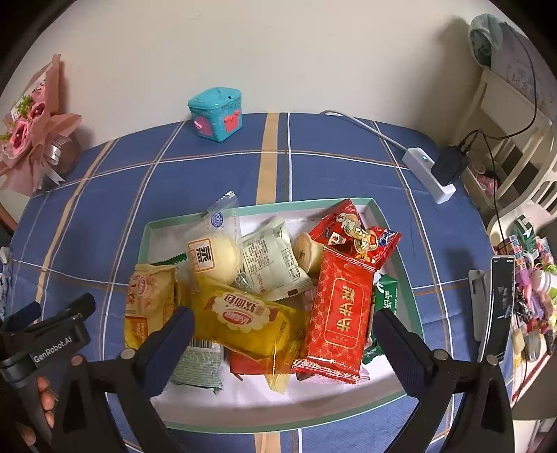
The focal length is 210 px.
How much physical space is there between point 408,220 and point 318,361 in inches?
9.47

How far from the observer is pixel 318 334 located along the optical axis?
0.493ft

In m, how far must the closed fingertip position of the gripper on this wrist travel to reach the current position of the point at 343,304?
0.067

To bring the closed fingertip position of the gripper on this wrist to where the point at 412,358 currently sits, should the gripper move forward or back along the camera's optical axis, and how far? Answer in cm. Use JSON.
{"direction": "back", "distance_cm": 6.6}

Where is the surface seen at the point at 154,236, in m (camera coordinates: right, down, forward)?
(-0.162, -0.011, 0.235)

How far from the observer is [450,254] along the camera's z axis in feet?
0.818

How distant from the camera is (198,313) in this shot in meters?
0.141

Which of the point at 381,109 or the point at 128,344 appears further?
the point at 381,109

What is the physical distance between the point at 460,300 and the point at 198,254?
0.335 metres

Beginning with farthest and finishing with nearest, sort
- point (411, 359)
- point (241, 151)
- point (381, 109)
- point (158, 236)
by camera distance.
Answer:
point (381, 109) > point (241, 151) > point (158, 236) > point (411, 359)

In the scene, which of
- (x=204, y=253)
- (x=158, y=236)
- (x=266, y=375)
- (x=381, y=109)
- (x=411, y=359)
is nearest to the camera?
(x=411, y=359)

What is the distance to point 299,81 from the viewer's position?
341 millimetres

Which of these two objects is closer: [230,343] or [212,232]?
[230,343]

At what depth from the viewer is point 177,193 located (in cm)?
28.3

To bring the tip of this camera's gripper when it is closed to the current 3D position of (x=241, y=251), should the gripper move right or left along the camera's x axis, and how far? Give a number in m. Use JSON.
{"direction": "left", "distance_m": 0.041}

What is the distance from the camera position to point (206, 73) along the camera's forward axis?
0.309 metres

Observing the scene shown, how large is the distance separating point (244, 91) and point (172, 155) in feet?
0.654

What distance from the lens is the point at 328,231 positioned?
22.2 cm

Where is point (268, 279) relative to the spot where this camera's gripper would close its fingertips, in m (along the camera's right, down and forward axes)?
(-0.014, -0.005, 0.071)

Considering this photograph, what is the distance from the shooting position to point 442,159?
0.837 feet

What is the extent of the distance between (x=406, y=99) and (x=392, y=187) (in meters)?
0.275

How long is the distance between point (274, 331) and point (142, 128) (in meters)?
0.546

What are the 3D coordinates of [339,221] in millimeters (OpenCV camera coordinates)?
(60, -25, 218)

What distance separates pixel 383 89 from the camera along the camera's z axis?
0.337 metres

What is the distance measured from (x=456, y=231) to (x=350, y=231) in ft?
0.761

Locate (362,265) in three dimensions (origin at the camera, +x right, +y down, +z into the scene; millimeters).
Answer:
(81, 20, 204)

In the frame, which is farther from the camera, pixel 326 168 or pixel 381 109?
pixel 381 109
